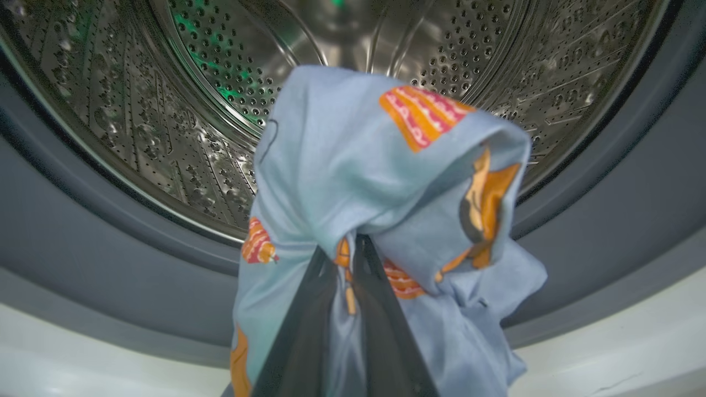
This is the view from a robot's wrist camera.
From the lens, pixel (215, 285) is about seven inches away.
Along the camera's viewing axis, pixel (139, 256) is six inches out.
For pixel (178, 322) versus pixel (107, 306), closer to the camera is pixel (107, 306).
Pixel (144, 228) sits seven inches from the camera.
